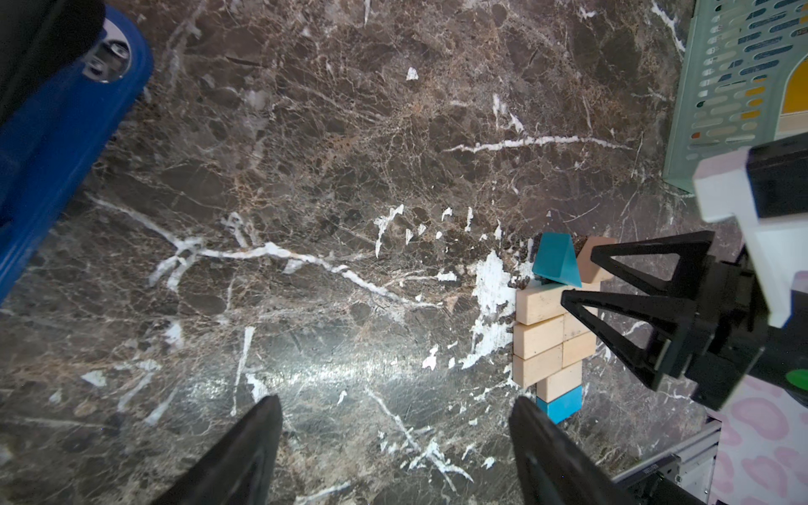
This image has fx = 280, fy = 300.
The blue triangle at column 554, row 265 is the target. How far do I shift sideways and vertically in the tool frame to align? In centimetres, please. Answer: right 15.5 cm; down 4.7 cm
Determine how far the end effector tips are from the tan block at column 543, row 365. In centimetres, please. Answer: 25.7 cm
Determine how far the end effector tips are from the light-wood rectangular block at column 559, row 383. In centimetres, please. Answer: 29.2 cm
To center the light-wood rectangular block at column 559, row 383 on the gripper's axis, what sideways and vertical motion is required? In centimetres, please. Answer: right 18.1 cm; down 17.1 cm
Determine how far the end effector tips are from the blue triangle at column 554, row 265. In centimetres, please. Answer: 24.0 cm
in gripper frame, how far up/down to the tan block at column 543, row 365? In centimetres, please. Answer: down 14.2 cm
